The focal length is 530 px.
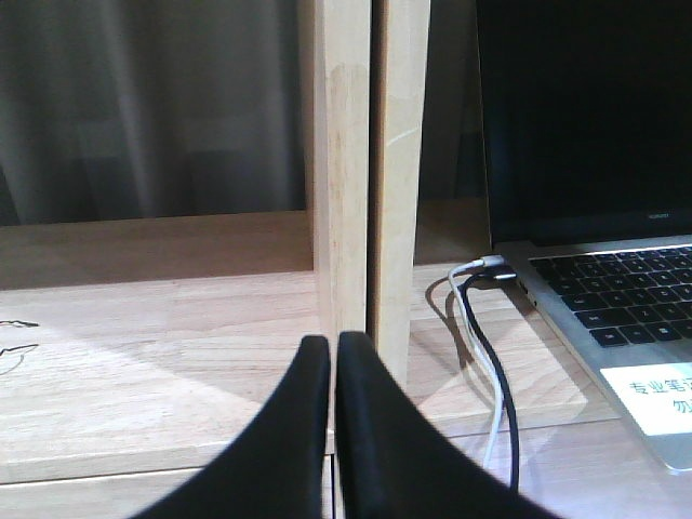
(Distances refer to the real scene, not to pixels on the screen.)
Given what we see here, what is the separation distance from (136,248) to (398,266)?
12.35 inches

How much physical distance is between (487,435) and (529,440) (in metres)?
0.03

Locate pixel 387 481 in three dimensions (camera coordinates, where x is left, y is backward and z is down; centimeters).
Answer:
(-0.7, -6.5, 3.0)

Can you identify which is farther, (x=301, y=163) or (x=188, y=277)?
(x=301, y=163)

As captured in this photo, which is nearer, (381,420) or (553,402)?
(381,420)

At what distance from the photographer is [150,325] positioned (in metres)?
0.38

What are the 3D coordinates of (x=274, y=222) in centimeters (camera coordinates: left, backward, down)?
(5.9, -53.3, -1.4)

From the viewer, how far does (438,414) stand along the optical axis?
1.015 ft

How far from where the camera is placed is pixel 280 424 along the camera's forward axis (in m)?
0.08

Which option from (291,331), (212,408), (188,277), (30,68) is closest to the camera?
(212,408)

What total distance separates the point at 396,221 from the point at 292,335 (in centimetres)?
15.6

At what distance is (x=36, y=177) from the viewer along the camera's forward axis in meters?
0.60

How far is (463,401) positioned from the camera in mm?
316

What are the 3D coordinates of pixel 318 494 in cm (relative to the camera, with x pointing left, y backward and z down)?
(0.2, -6.1, 2.9)

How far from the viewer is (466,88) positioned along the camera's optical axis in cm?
57.9

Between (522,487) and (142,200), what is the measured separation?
490 millimetres

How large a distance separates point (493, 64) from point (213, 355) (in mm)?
321

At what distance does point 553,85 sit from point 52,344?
43.2 centimetres

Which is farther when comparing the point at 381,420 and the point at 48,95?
the point at 48,95

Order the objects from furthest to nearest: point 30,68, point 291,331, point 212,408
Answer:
point 30,68, point 291,331, point 212,408

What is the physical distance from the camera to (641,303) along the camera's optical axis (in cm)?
37.7

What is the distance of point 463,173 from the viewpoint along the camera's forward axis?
633mm

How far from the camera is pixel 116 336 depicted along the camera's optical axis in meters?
0.37
